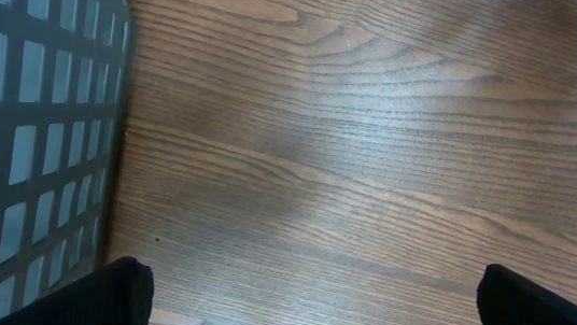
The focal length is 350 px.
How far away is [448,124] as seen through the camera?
29.9cm

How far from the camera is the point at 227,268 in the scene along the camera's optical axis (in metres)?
0.319

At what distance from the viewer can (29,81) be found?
6.24 inches

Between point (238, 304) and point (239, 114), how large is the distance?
6.74 inches

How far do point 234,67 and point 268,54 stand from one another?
0.031 m

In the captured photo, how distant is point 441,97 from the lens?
296 mm

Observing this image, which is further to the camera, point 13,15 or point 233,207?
point 233,207

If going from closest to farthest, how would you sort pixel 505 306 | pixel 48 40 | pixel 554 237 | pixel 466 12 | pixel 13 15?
pixel 505 306, pixel 13 15, pixel 48 40, pixel 466 12, pixel 554 237

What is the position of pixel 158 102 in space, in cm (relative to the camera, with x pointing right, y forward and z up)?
(-10.8, 30.0, 5.0)

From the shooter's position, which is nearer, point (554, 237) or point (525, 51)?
point (525, 51)

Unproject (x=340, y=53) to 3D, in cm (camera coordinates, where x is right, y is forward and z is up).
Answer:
(4.5, 29.3, 9.3)

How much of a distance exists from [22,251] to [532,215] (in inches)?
14.96

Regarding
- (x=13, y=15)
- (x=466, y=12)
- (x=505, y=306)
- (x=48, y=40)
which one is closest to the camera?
(x=505, y=306)

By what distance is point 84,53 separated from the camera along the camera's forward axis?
0.201 m

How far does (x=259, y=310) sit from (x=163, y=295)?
0.088 meters

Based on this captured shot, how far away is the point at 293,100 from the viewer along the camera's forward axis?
0.979 feet

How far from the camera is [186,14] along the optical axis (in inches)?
11.45

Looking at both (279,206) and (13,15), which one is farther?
(279,206)

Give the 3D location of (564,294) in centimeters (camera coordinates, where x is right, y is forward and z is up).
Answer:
(26.6, 31.8, -12.7)

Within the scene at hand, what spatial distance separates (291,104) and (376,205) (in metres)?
0.116

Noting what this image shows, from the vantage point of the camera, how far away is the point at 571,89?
0.293 meters

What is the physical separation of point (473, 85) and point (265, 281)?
0.835 feet

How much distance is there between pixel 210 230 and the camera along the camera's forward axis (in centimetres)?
31.5
